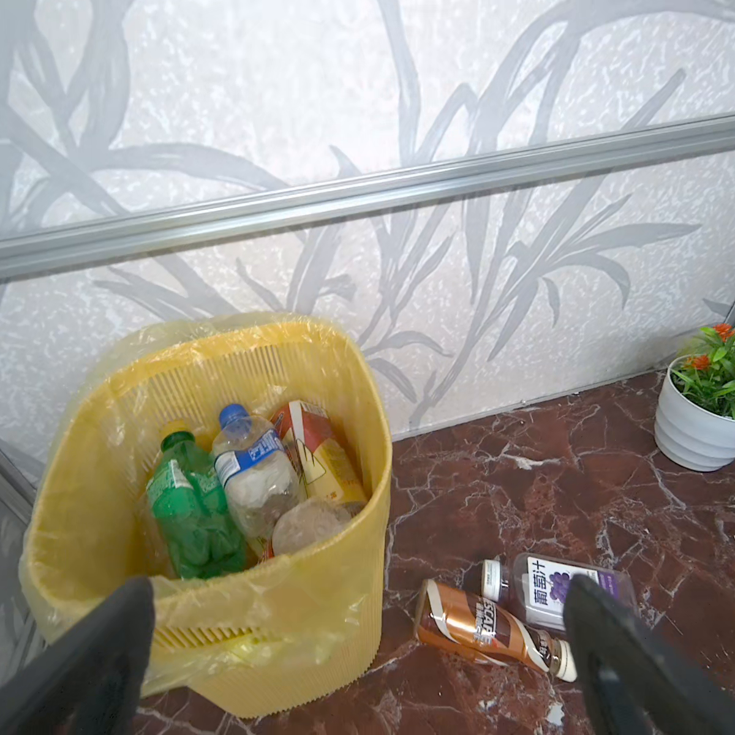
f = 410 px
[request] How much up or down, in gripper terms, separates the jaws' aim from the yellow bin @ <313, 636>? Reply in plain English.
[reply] From the hand camera's perspective, the yellow bin is offset from the gripper centerline by 160 mm down.
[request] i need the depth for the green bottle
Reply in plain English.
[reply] The depth at the green bottle is 339 mm.
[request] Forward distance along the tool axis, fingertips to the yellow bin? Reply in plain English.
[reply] Projected onto the approach axis, the distance from the fingertips to the yellow bin comes to 93 mm.
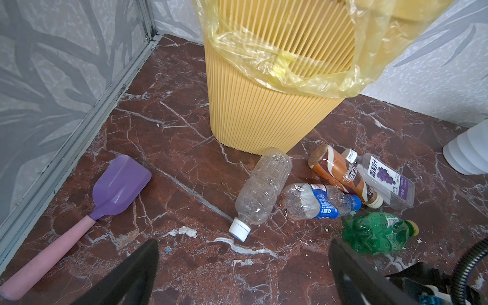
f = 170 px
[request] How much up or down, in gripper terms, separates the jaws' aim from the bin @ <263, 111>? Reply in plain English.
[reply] From the hand camera's perspective, the bin @ <263, 111> is offset from the gripper centerline by 26 mm up.
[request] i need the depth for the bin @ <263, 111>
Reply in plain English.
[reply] The depth at the bin @ <263, 111> is 247 mm.
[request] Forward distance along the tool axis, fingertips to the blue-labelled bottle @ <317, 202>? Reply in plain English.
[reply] Projected onto the approach axis, the distance from the fingertips to the blue-labelled bottle @ <317, 202> comes to 171 mm.
